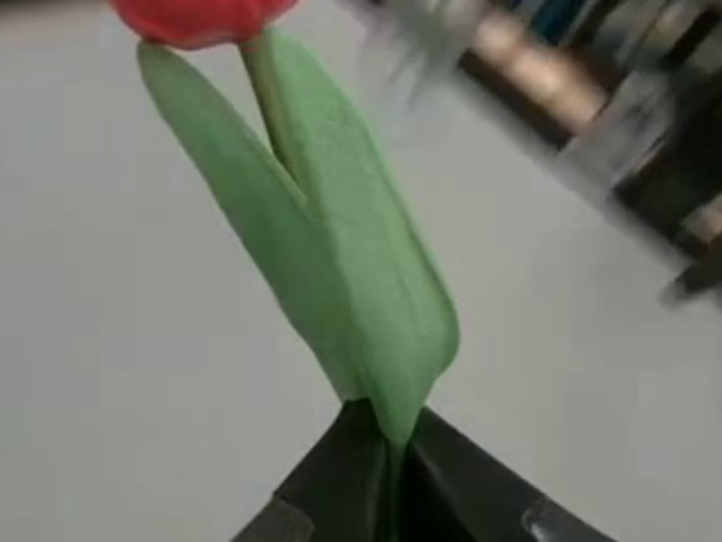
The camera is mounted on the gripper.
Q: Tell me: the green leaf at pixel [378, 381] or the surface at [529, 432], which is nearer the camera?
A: The green leaf at pixel [378, 381]
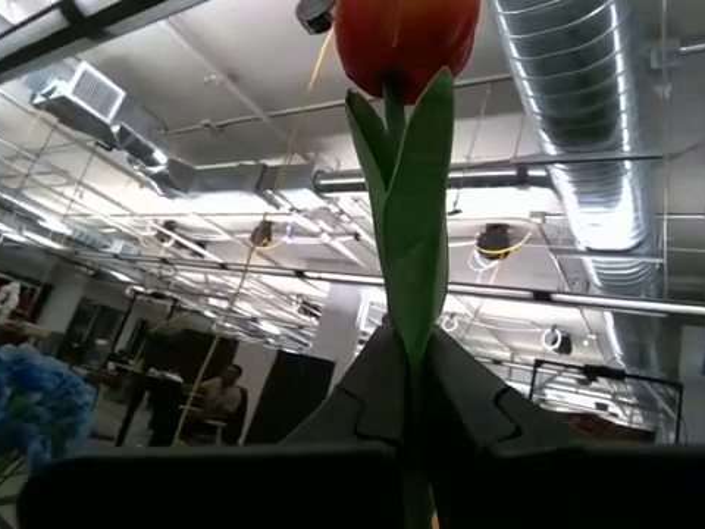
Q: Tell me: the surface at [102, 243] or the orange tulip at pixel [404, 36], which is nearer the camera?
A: The orange tulip at pixel [404, 36]
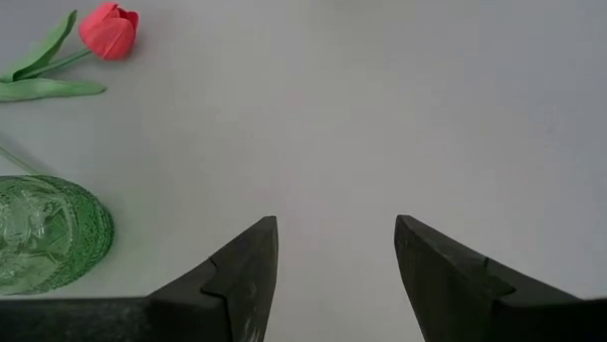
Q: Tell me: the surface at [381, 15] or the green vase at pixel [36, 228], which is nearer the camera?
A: The green vase at pixel [36, 228]
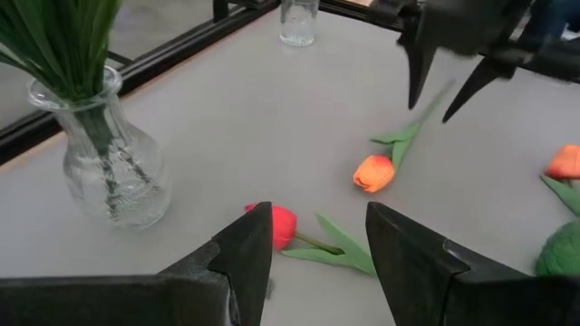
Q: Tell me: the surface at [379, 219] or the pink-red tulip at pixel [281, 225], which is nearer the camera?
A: The surface at [379, 219]
